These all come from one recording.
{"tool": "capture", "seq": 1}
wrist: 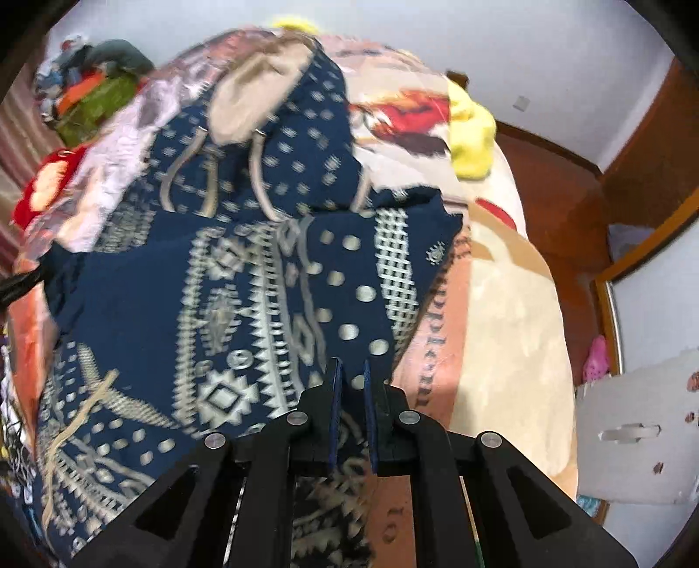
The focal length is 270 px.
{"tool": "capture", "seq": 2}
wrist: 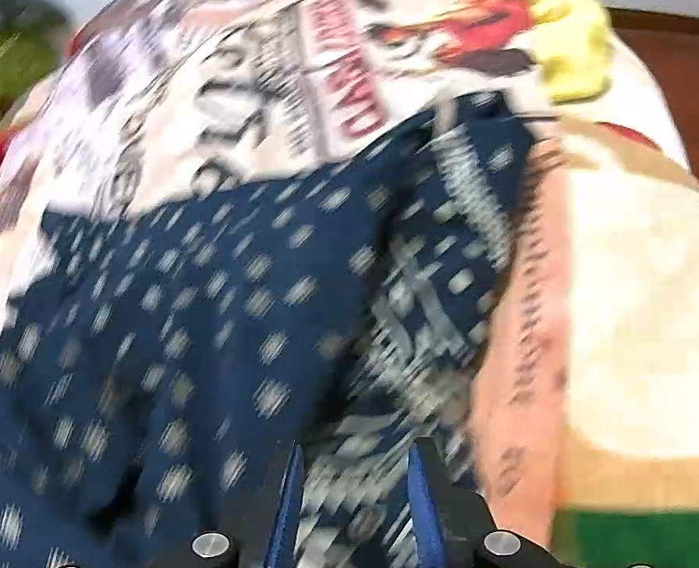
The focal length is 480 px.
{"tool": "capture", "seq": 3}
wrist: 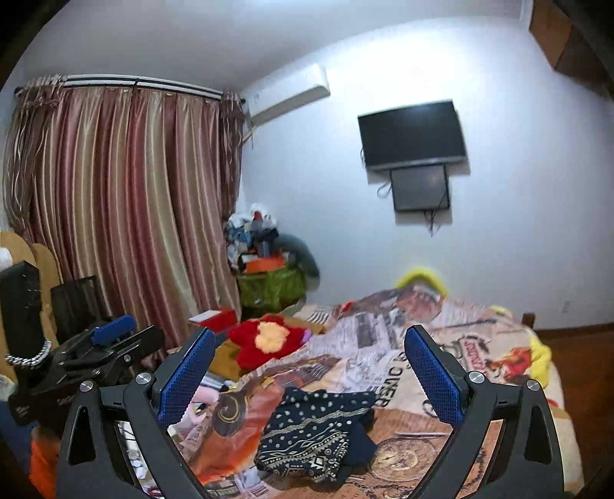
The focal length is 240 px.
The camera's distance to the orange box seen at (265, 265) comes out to 175.9 cm.
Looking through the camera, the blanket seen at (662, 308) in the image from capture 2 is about 21.1 cm away.
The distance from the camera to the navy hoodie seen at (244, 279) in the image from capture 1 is 16.6 cm.
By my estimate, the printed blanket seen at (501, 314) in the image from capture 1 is 16.9 cm from the camera.
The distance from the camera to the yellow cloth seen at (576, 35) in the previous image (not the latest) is 39.6 cm.
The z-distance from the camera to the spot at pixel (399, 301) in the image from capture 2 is 22.9 cm.
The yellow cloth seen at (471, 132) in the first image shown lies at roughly 29.2 cm from the camera.
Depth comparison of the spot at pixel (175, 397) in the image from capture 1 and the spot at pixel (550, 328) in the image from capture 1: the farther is the spot at pixel (550, 328) in the image from capture 1.
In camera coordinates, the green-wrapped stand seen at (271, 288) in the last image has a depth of 178.1 cm.
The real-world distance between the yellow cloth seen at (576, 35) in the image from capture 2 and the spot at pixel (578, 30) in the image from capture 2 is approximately 1.1 cm.
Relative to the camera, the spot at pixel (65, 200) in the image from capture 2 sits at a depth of 49.6 cm.
